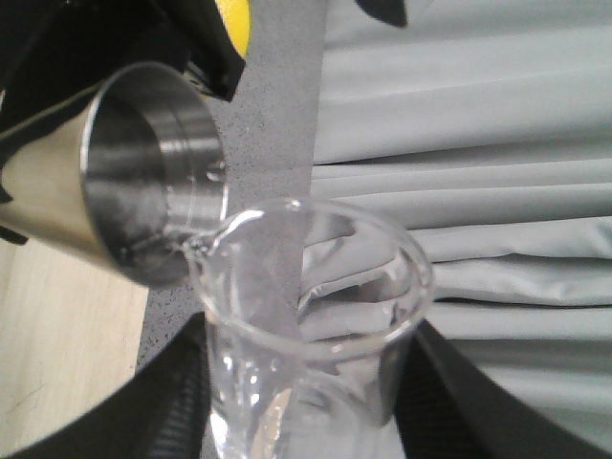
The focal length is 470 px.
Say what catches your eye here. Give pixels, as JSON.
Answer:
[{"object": "tilted glass beaker", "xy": [316, 316]}]

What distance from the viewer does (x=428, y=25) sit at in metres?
0.681

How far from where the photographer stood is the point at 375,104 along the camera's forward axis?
2.162ft

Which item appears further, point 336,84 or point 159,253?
point 336,84

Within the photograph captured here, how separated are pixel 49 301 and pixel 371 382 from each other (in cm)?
18.7

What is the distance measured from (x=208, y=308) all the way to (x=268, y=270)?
0.037 meters

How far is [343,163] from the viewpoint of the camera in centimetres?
66.7

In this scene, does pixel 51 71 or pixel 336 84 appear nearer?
pixel 51 71

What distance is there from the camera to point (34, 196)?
9.2cm

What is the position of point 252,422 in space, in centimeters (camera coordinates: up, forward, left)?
(-4.8, 11.0, 1.3)

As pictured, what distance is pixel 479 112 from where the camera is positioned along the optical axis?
1.969 feet

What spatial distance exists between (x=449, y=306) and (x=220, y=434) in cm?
46.0

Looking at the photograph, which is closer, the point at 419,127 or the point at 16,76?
the point at 16,76

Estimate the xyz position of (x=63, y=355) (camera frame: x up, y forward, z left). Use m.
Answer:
(-0.068, 0.237, 0.123)

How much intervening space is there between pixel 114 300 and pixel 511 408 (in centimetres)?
24.4

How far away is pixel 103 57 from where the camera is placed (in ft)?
0.407

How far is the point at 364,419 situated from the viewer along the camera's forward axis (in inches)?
4.67

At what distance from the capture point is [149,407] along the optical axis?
0.074 meters
